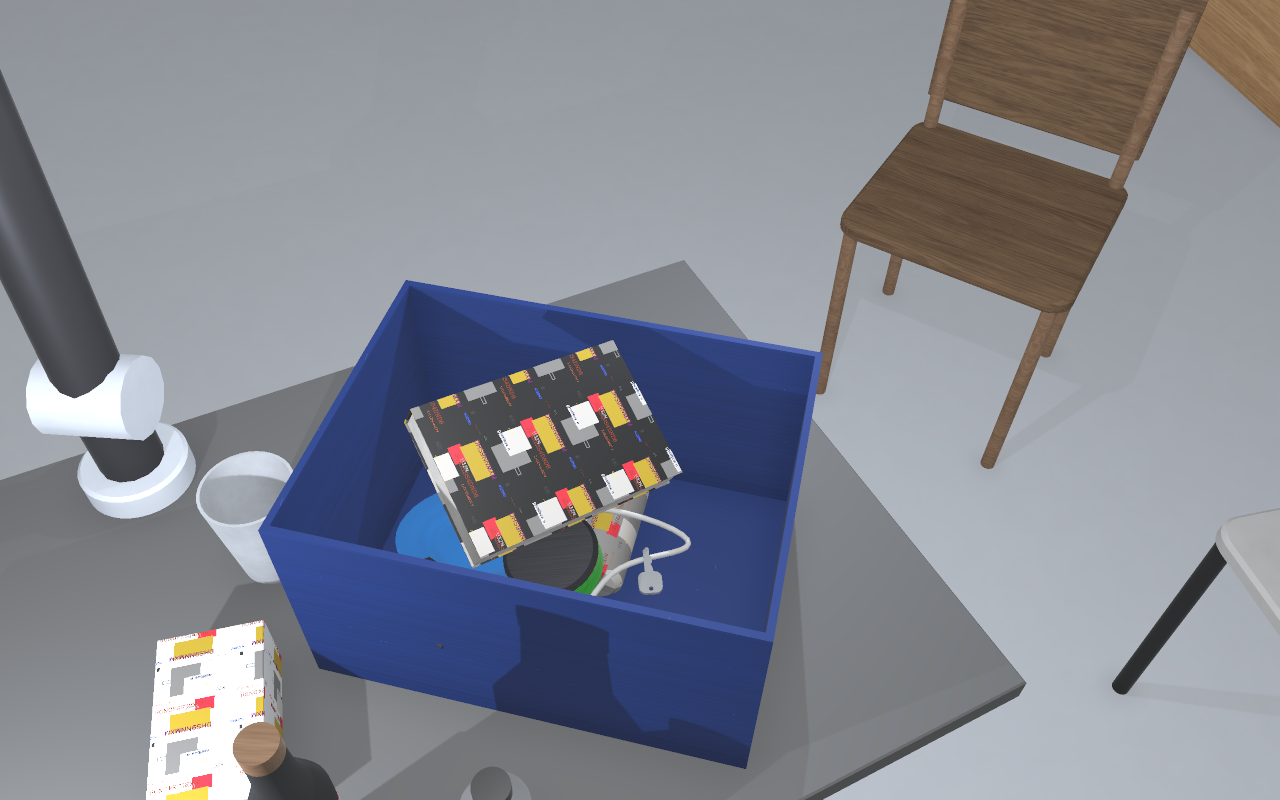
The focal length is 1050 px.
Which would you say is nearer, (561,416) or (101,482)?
(561,416)

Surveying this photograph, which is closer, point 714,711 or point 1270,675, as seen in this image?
point 714,711

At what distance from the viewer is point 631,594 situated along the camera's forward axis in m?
1.024

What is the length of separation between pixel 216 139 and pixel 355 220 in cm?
56.5

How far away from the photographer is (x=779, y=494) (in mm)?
1097

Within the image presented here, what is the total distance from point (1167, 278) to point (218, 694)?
2.396m

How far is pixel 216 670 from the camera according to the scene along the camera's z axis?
2.933 feet

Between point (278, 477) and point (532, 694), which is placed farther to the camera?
point (278, 477)

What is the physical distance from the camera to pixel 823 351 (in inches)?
85.87

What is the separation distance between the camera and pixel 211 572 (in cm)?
103.8

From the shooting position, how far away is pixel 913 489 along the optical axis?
210.2cm

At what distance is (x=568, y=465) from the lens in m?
0.878

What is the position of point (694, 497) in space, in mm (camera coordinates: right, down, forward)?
(57, 103, 1104)

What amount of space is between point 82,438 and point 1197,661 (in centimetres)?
179.1

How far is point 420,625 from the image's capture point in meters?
0.859

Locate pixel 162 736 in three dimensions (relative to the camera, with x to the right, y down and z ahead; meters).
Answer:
(-0.389, 0.274, 0.854)

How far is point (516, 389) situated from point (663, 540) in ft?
0.878
